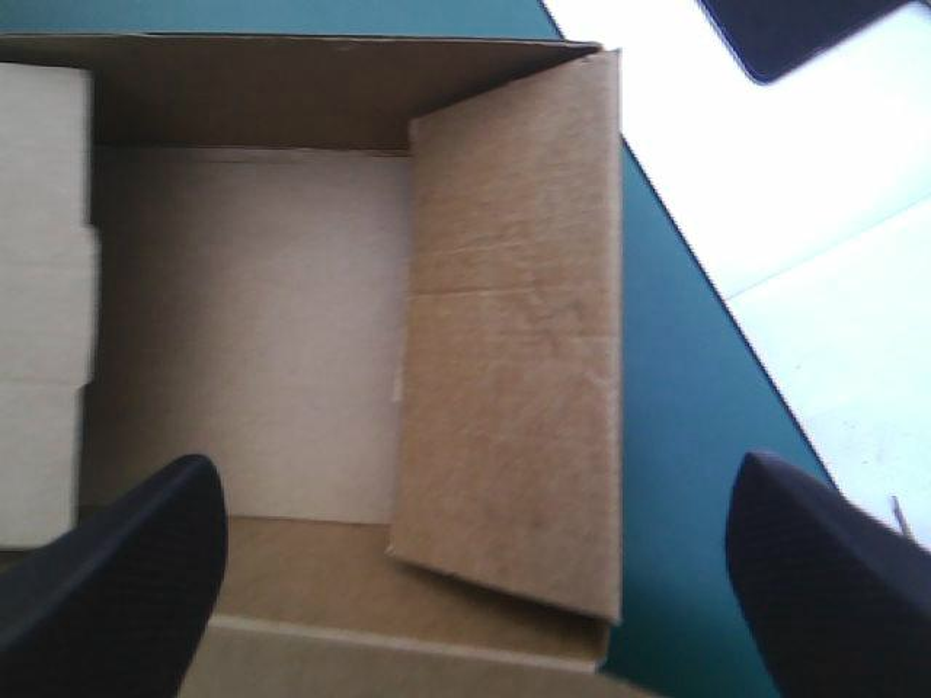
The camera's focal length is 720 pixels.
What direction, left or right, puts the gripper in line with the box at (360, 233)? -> left
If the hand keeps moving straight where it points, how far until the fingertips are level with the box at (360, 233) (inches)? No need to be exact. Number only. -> 9
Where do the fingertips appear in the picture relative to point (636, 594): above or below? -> above
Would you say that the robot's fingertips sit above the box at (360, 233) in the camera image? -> no
